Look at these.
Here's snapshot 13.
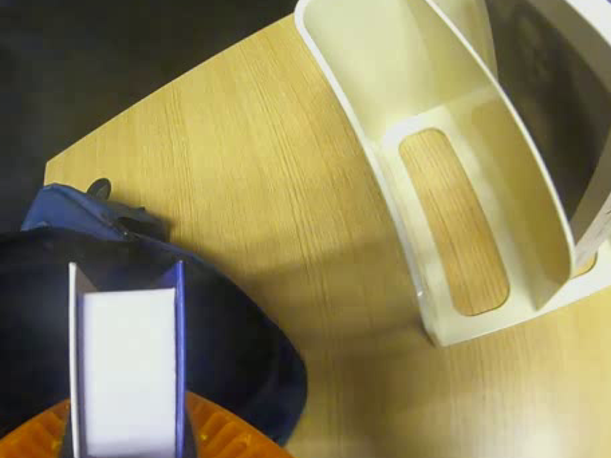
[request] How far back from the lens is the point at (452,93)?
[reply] 34.3 centimetres.
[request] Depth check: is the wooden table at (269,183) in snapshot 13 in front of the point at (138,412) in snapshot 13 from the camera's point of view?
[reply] Nope.
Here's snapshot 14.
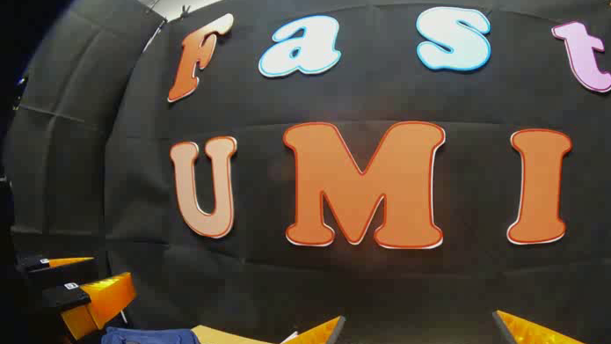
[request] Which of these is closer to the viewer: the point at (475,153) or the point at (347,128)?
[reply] The point at (475,153).
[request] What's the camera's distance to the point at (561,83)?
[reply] 41.6 centimetres.
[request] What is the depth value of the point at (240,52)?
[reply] 75.2 centimetres.
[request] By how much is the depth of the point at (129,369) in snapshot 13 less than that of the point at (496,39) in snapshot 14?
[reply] 37.6 centimetres.
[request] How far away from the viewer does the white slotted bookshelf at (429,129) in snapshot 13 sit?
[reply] 37.5 centimetres.
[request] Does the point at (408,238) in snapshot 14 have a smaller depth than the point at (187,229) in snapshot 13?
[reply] Nope.
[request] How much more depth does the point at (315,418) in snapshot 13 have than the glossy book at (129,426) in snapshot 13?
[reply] 22.7 centimetres.
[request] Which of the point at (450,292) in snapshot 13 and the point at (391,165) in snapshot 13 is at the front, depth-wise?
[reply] The point at (450,292) in snapshot 13.
